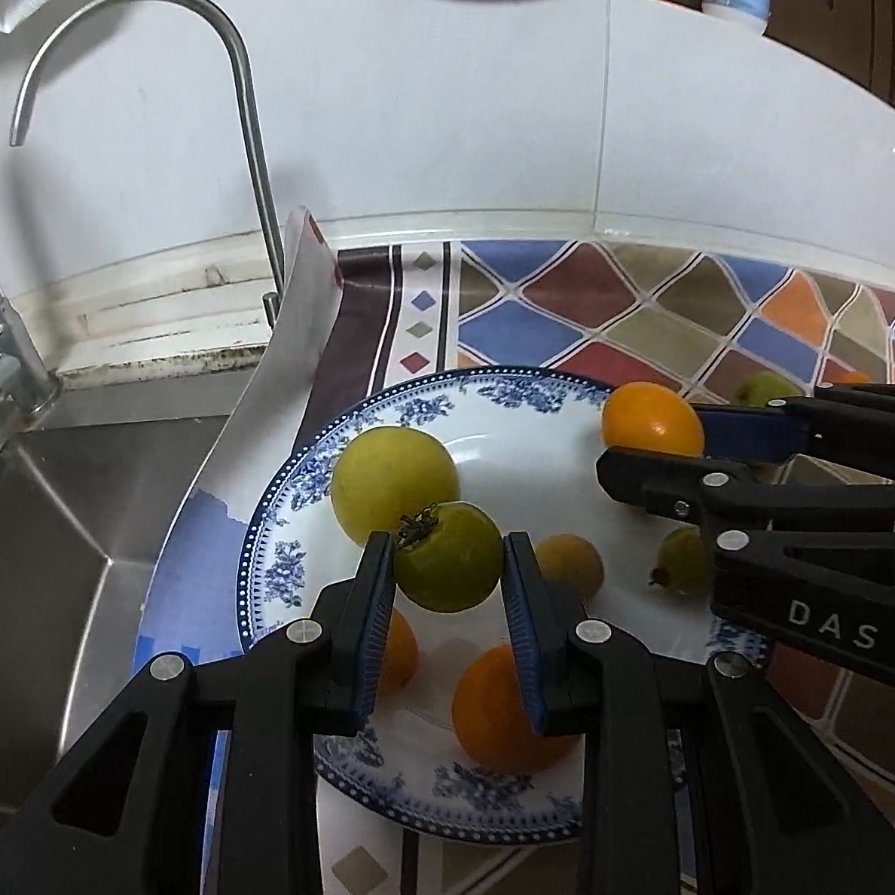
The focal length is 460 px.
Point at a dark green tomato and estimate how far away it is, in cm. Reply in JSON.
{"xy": [450, 549], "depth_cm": 10.6}
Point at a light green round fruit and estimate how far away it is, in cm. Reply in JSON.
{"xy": [392, 471], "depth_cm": 15.8}
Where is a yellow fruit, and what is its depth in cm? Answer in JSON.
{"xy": [572, 560], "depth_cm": 15.5}
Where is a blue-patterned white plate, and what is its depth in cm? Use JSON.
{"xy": [521, 430], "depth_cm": 22.7}
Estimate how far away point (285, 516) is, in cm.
18.5
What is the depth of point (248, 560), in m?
0.166
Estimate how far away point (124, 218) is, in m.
0.289
